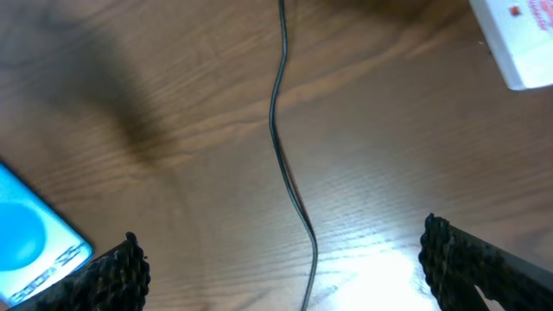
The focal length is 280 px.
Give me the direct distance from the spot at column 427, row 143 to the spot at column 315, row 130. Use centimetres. 10.3
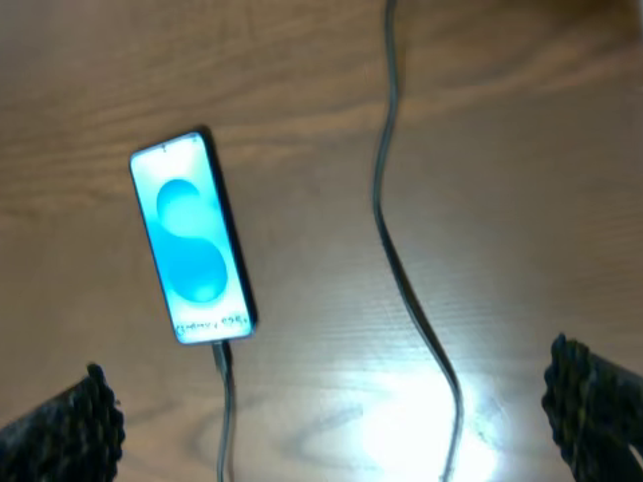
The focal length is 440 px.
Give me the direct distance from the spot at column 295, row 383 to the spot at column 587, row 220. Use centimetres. 23.0
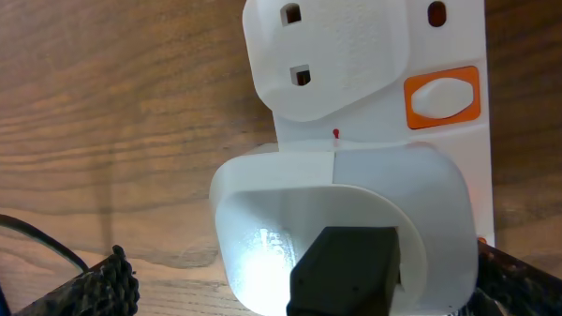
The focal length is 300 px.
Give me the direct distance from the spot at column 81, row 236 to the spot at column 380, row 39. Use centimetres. 21.1
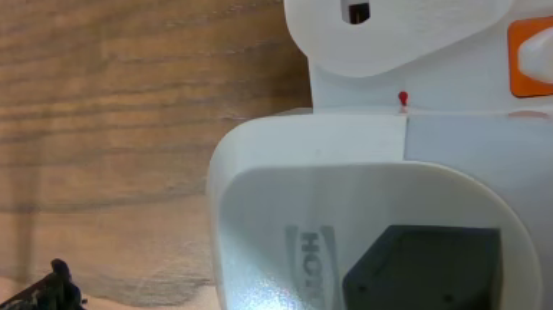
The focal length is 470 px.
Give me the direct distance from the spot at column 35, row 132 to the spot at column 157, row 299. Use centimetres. 7.6
